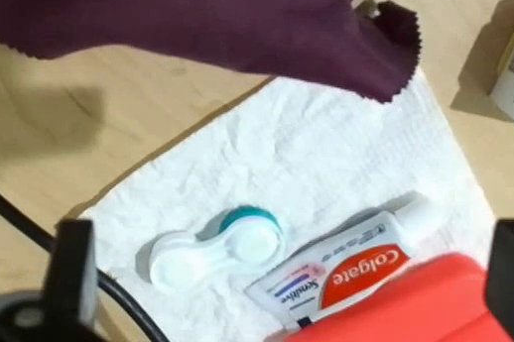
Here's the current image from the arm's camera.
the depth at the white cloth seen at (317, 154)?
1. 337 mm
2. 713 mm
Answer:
1.
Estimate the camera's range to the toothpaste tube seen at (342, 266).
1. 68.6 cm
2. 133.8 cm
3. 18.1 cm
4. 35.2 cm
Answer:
4.
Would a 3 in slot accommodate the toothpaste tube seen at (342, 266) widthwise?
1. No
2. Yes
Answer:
2.
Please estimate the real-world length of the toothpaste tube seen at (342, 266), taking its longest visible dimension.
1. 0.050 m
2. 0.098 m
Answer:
2.
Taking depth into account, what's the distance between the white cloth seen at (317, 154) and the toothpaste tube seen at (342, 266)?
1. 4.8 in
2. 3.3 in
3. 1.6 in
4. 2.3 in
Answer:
4.
